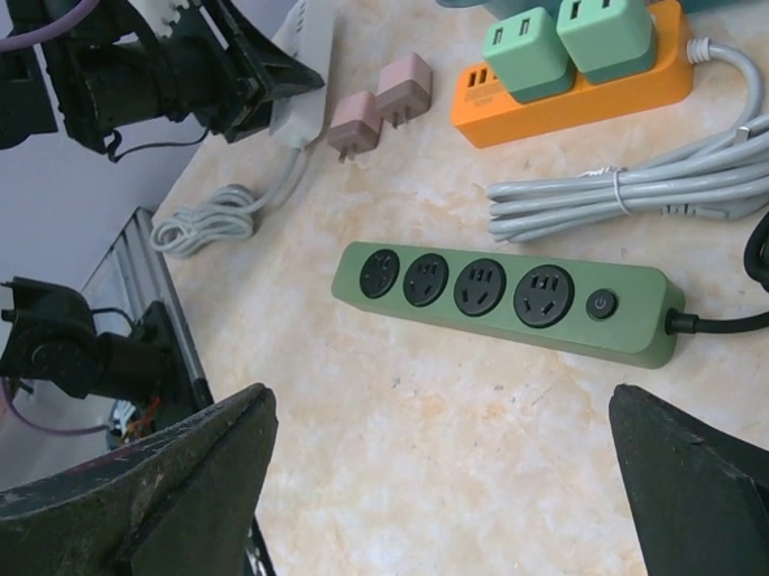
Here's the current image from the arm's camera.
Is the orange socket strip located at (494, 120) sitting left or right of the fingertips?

Should be right.

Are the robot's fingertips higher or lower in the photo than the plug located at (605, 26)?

The robot's fingertips are lower in the photo.

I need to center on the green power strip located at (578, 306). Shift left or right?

Right.

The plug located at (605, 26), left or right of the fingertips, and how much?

I'd say 7.8 cm right.

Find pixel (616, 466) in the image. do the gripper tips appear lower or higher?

In the image, the gripper tips appear higher than pixel (616, 466).

